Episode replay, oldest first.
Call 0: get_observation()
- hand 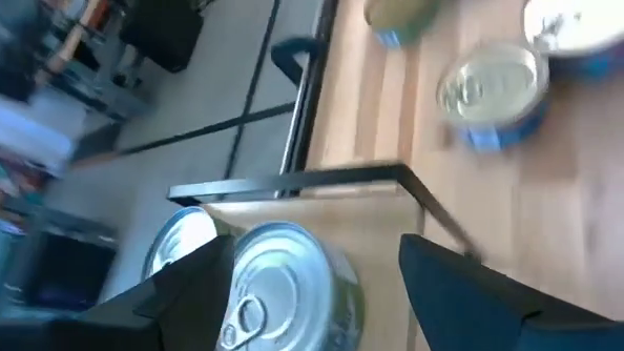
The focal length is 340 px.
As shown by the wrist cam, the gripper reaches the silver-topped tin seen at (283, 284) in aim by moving down.
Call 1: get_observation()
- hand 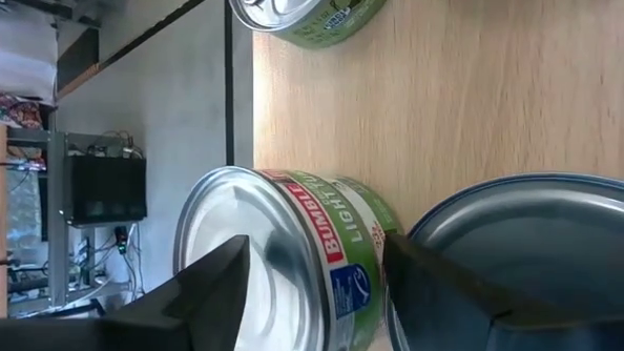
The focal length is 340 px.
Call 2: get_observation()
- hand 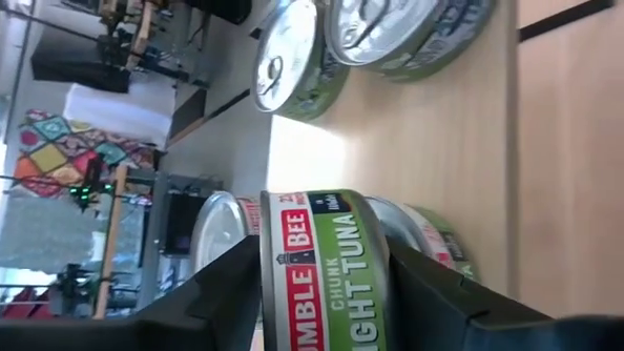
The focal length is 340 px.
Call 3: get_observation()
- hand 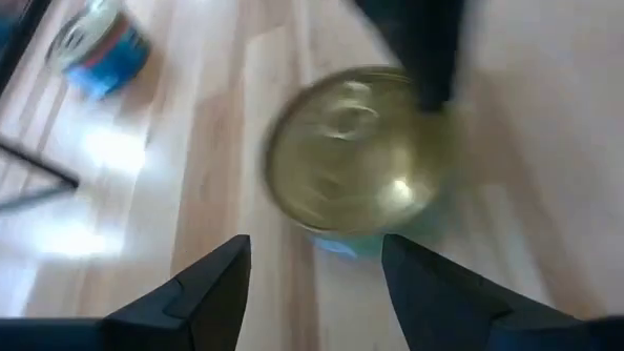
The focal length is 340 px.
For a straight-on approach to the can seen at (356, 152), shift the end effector 1 inch right and 1 inch up.
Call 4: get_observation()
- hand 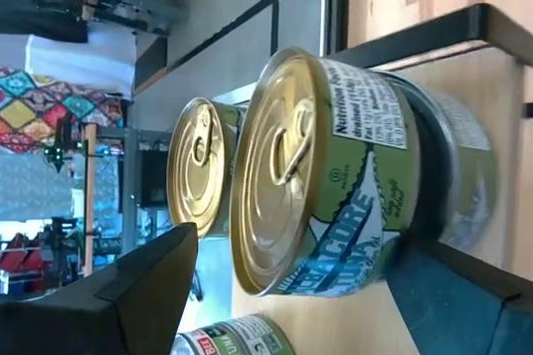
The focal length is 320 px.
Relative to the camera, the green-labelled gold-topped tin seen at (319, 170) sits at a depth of 3 inches.
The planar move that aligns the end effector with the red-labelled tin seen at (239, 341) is 1 inch left and 5 inches down.
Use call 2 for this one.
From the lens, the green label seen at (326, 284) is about 3 inches away.
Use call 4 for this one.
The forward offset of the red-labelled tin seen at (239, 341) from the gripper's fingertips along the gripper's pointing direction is 3 inches.
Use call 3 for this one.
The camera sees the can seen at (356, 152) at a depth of 7 inches.
